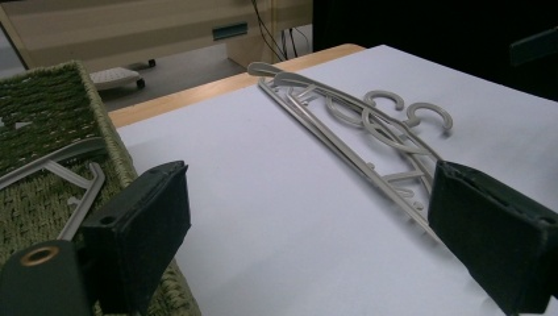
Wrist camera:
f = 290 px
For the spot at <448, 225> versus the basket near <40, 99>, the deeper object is the basket near <40, 99>.
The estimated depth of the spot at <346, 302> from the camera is 227 mm.
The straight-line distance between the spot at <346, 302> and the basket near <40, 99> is 357 mm.
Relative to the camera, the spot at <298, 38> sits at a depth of 2005 mm.
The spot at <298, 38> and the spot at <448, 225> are 2104 mm apart.
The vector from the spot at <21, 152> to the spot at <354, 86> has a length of 481 mm.
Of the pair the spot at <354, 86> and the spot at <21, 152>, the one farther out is the spot at <354, 86>.
